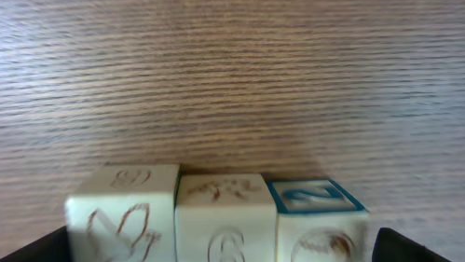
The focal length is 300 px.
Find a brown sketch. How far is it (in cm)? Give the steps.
Location: (122, 245)
Endpoints: (91, 246), (160, 238)
Apparent size = sqrt((160 - 91)**2 + (246 - 238)**2) = 69 px
Physical size ~ 2.0 cm
Depth = focal length * physical size / apparent size = 300 * 2.0 / 69 = 8.7 cm
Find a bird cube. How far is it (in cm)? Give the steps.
Location: (225, 211)
Endpoints: (176, 235), (274, 233)
Apparent size = sqrt((274 - 176)**2 + (235 - 233)**2) = 98 px
Physical size ~ 2.9 cm
Depth = focal length * physical size / apparent size = 300 * 2.9 / 98 = 8.9 cm
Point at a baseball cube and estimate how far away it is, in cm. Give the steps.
Location: (322, 216)
Endpoints: (276, 241), (364, 237)
Apparent size = sqrt((364 - 276)**2 + (241 - 237)**2) = 88 px
Physical size ~ 2.8 cm
Depth = focal length * physical size / apparent size = 300 * 2.8 / 88 = 9.5 cm
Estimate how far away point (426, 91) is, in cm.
11.8
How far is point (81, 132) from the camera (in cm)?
11.2
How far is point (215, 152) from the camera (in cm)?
11.7
